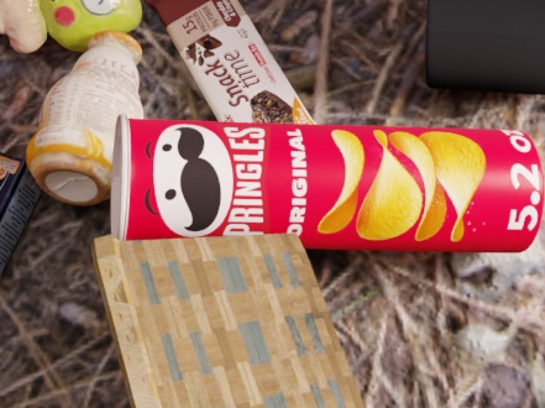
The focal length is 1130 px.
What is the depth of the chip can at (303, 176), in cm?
60.1
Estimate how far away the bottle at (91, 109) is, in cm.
69.4
